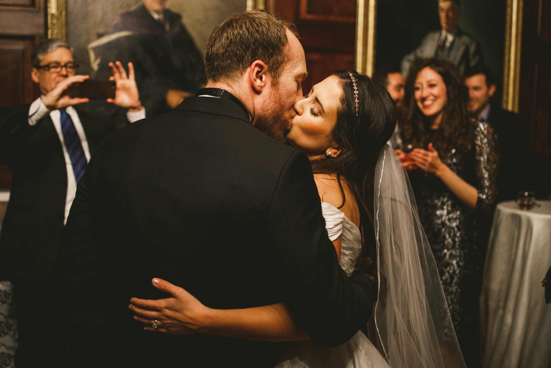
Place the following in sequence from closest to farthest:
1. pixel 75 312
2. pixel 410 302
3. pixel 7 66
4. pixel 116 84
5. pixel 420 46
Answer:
pixel 75 312 → pixel 410 302 → pixel 116 84 → pixel 7 66 → pixel 420 46

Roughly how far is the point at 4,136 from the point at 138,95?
44.5 inches

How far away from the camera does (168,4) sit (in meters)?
3.34

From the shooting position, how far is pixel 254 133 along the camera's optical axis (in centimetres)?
109

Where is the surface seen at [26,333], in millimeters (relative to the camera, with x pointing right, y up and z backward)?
(-1284, -770, -2250)

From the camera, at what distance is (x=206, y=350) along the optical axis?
1.16 m

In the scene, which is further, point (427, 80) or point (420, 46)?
point (420, 46)

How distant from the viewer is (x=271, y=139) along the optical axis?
109cm

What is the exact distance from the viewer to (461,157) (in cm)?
278

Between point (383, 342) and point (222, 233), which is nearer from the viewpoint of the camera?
point (222, 233)

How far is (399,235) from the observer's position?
1.66 meters

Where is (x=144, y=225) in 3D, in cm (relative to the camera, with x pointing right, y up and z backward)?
(-32, -10, -107)

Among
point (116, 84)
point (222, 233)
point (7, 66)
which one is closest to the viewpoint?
point (222, 233)

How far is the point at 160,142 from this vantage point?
110cm

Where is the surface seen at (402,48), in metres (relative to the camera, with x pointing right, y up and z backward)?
(1.15, 1.23, -4.02)

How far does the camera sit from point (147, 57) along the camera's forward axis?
10.8ft

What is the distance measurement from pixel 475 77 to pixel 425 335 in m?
3.07

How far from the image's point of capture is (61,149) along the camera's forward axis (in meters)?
2.36

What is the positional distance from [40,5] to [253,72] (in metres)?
2.61

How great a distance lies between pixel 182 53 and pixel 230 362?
9.04 ft

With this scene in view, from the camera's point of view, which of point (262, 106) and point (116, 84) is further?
point (116, 84)

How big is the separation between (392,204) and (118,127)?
81.6 inches

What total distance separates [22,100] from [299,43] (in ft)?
8.50
